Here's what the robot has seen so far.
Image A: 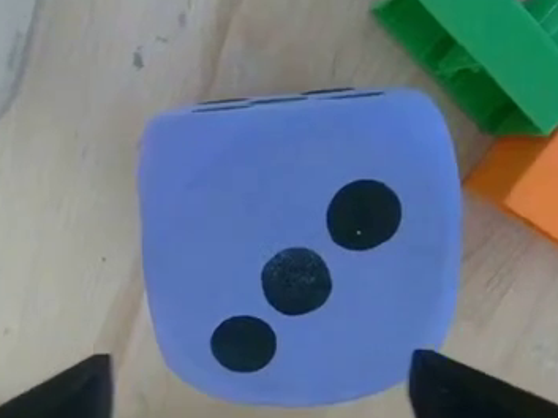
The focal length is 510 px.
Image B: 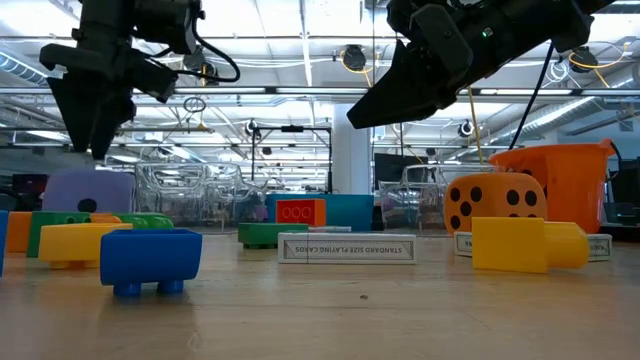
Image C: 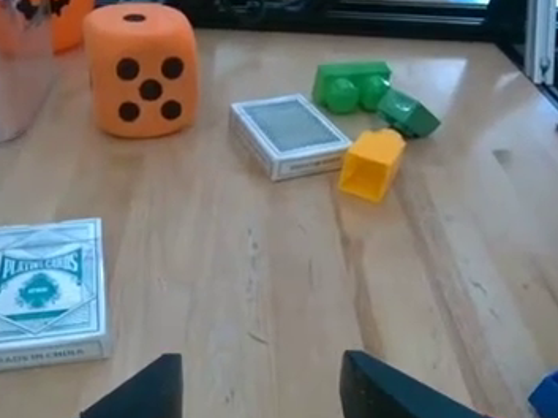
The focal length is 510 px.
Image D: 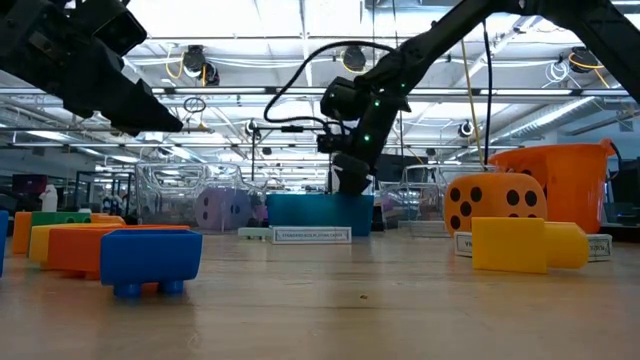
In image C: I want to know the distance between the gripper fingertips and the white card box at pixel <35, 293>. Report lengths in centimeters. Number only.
18.1
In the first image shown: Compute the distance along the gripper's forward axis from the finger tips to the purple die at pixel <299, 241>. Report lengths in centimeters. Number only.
1.7
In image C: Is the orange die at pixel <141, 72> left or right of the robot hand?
left
